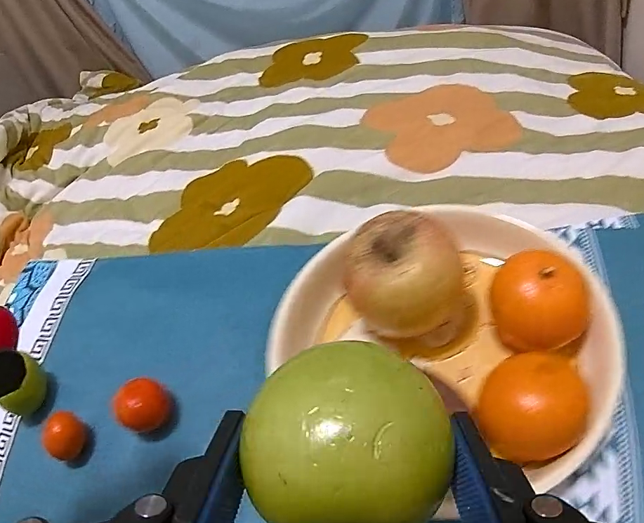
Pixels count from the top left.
pixel (465, 364) depth value: 23.6 centimetres.
viewer distance to the plate at pixel (292, 326): 25.5 centimetres.
camera range to pixel (323, 446): 8.5 centimetres.
camera range to pixel (25, 77): 133.4 centimetres.
deeper of pixel (501, 217) and pixel (279, 362): Pixel (501, 217).
